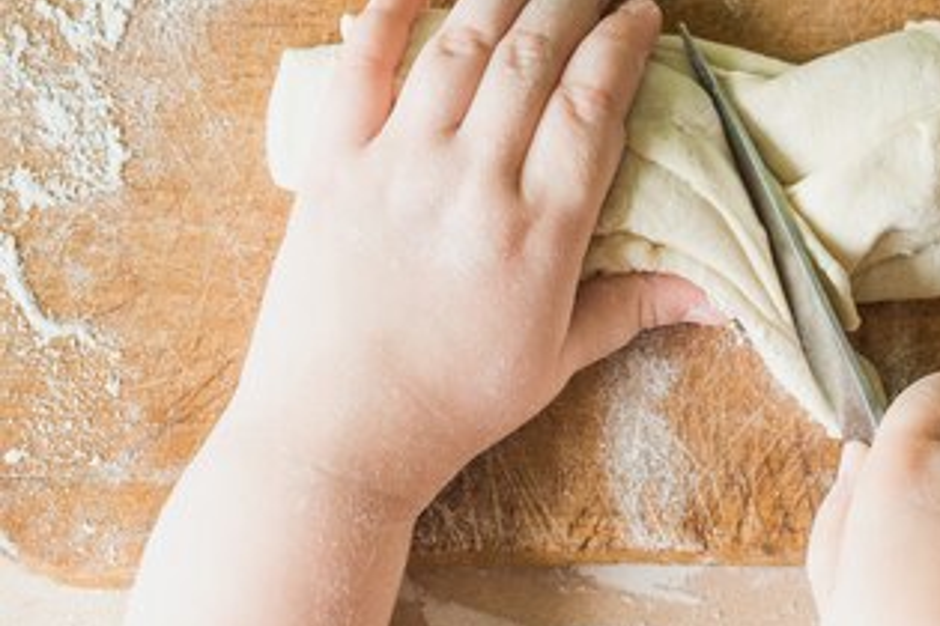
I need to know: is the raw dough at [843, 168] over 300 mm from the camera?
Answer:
Yes
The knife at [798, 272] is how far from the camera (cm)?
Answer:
55.2 cm
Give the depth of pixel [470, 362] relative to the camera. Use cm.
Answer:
56.1 cm
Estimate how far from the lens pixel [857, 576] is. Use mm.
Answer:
510 mm
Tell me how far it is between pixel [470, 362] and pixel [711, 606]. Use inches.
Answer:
3.6 in
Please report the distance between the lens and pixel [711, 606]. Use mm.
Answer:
603 mm
